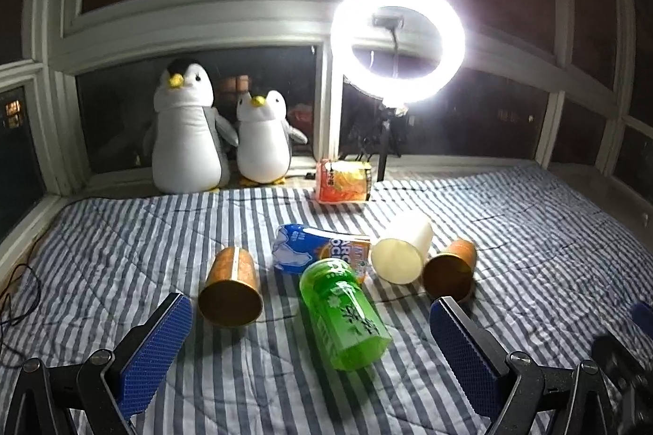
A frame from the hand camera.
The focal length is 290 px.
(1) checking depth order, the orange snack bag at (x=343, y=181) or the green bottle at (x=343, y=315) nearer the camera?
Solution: green bottle
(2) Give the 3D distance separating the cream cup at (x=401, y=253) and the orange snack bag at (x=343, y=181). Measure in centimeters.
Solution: 19.5
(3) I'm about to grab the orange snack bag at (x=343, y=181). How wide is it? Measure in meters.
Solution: 0.102
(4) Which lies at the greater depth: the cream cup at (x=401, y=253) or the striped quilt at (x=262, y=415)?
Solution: cream cup
